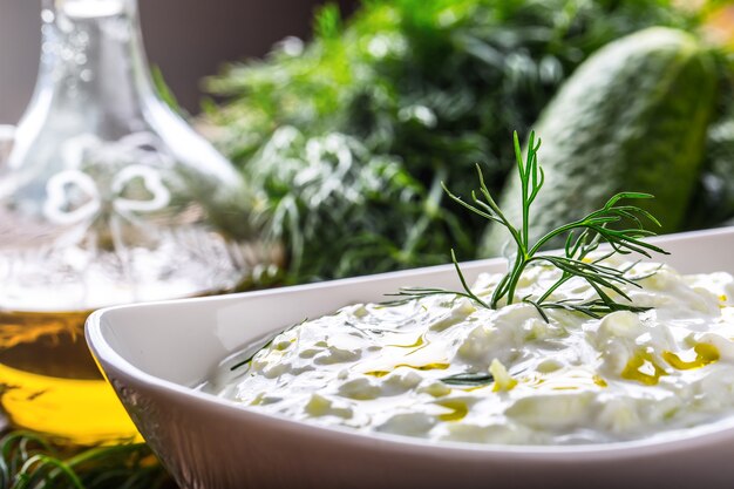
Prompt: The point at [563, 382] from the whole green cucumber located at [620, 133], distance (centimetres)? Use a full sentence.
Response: The distance from the point at [563, 382] to the whole green cucumber located at [620, 133] is 21.1 cm.

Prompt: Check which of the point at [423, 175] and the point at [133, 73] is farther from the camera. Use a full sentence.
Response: In this photo, of the point at [423, 175] and the point at [133, 73], the more distant one is the point at [423, 175].

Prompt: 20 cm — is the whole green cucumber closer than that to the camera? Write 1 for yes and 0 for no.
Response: 0

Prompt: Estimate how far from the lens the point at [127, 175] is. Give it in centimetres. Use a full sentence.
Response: The depth at the point at [127, 175] is 40.1 cm.

